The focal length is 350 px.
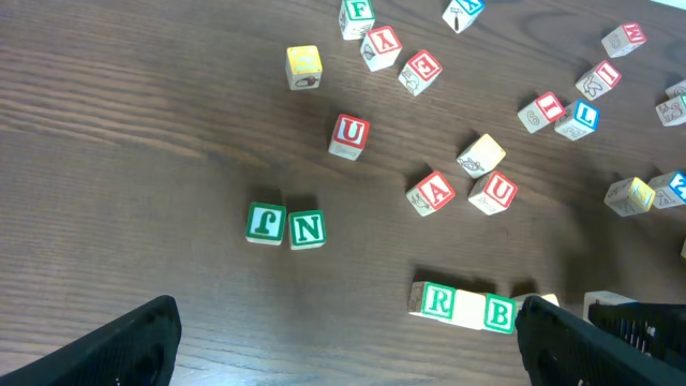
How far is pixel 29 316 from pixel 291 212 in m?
0.217

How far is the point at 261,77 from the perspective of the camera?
1.178 ft

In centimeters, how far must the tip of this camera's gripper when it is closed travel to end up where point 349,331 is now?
23.5

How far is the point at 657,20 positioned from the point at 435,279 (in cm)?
53.7

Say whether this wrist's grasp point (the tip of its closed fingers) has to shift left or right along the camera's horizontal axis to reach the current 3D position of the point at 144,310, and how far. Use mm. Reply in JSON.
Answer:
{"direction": "left", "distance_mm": 48}

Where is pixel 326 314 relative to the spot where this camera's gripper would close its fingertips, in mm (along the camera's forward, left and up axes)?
(217, 16, -75)

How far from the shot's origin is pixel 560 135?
41.9 centimetres

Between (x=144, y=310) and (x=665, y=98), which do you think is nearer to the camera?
(x=144, y=310)

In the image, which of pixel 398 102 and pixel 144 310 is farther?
pixel 398 102

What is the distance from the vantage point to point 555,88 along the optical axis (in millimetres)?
438

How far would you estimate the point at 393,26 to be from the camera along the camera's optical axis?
41.1 cm

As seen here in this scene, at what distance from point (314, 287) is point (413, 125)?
0.656 ft

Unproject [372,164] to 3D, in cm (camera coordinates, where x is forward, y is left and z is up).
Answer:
(35.9, -2.8, 3.0)

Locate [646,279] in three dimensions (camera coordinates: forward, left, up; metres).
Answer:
(0.392, -0.343, -0.098)

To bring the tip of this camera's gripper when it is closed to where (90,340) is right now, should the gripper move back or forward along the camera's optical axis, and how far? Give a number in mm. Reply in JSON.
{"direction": "back", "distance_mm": 24}

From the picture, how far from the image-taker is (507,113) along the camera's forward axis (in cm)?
41.2

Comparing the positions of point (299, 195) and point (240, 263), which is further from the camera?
point (299, 195)

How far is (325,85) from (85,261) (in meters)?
0.273

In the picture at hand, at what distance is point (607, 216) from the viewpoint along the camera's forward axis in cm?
40.3

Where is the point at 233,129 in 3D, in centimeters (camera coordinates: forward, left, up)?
(33.8, 10.9, 6.3)

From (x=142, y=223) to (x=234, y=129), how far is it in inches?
4.66

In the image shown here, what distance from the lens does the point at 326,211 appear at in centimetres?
33.6

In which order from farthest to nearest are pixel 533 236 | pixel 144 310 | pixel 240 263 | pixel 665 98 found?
pixel 665 98 → pixel 533 236 → pixel 240 263 → pixel 144 310

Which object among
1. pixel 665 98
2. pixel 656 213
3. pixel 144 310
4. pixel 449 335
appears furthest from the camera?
pixel 665 98

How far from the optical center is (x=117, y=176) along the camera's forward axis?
306 mm

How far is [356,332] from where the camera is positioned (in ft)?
1.027

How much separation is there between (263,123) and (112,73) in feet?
0.489
